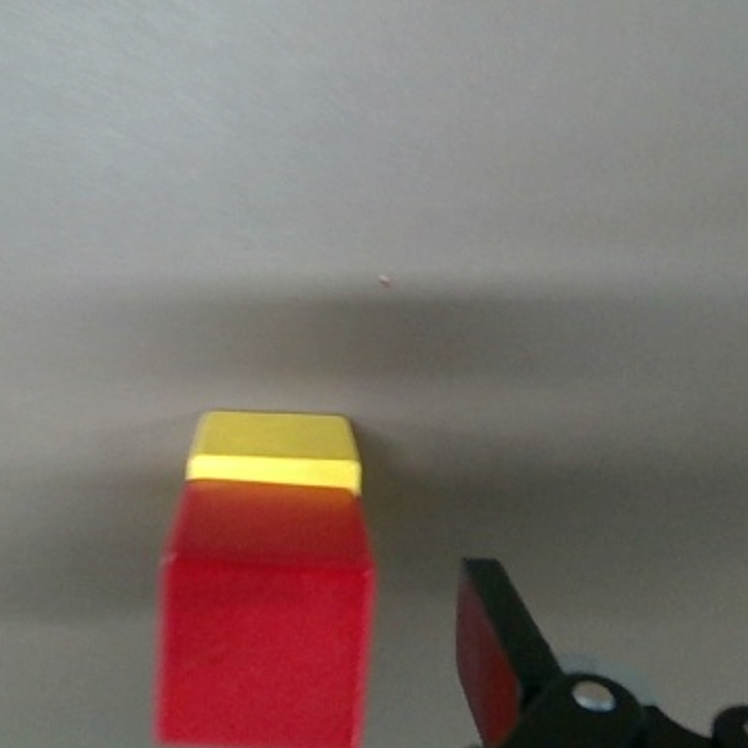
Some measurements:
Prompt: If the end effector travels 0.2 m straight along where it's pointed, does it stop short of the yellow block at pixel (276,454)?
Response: no

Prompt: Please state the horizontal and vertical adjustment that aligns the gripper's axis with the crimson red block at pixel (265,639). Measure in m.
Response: 0.009 to the right, then 0.030 down

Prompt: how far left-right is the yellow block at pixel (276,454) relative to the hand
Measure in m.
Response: 0.012 to the right

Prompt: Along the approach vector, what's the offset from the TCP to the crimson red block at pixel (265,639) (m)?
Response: 0.028

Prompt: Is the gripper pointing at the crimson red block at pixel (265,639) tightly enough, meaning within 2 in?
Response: yes

